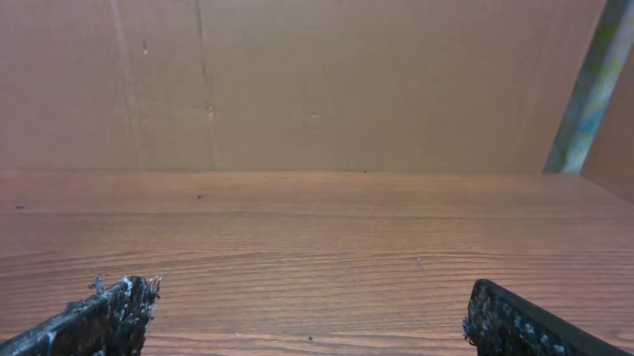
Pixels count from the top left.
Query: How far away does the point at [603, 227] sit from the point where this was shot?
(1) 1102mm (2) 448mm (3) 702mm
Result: 2
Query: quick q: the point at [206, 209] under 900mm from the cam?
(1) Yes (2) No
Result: 1
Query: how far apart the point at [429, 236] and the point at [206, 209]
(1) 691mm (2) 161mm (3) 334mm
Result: 3
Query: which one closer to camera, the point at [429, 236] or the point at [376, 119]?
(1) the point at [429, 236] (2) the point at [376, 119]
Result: 1
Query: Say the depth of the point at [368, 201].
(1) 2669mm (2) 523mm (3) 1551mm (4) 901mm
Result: 2
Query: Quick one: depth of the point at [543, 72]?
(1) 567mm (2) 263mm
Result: 1
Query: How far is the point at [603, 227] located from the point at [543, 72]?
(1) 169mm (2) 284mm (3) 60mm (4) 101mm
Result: 2
